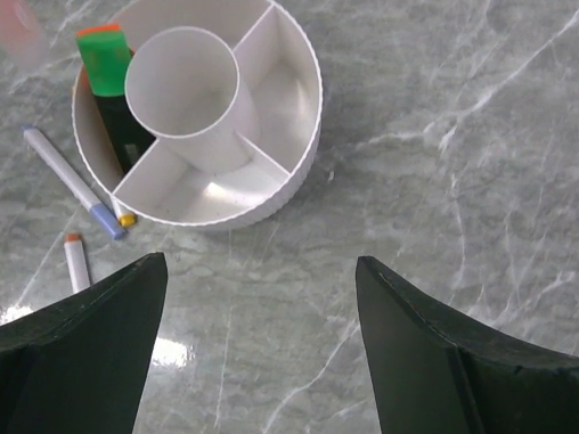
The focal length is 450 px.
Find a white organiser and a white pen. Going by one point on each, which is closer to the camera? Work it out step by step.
White organiser: pixel (221, 169), depth: about 31.1 cm
White pen: pixel (35, 138), depth: about 35.9 cm
Depths: 31.1 < 35.9
Closer: white organiser
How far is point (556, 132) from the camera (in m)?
0.33
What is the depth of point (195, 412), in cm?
33.2
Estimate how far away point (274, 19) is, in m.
0.28
